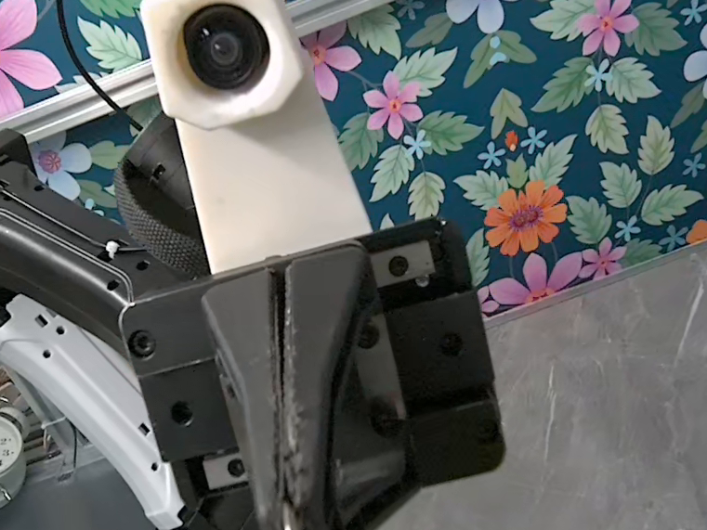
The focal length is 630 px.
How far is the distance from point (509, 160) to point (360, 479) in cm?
66.4

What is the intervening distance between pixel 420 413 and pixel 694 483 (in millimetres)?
459

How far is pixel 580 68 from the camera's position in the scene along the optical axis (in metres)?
0.732

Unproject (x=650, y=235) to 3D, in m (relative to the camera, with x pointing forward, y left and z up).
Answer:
(0.847, -0.385, 0.036)

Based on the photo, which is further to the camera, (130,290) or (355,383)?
(130,290)

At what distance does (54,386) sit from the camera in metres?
0.434

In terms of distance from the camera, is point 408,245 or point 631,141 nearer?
point 408,245

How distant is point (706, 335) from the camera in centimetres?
66.2

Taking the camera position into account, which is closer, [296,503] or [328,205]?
[296,503]

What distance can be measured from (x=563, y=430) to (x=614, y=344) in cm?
12.5

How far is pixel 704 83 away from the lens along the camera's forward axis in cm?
76.3

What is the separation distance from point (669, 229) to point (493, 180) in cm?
25.4

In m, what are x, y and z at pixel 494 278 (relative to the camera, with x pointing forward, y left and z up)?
(0.839, -0.185, -0.017)

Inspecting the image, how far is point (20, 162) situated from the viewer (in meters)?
0.405

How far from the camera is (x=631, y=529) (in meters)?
0.520

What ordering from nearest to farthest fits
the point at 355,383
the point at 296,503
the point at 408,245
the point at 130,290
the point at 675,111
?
the point at 296,503, the point at 355,383, the point at 408,245, the point at 130,290, the point at 675,111

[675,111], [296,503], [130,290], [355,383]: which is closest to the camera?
[296,503]

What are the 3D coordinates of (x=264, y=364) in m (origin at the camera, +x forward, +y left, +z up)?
(0.133, 0.019, -0.020)

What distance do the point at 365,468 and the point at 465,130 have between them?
24.74 inches

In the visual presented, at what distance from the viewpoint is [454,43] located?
2.284 feet

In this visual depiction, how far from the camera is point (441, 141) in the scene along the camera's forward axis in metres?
0.746

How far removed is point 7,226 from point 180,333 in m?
0.231

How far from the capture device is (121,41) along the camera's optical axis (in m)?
0.629
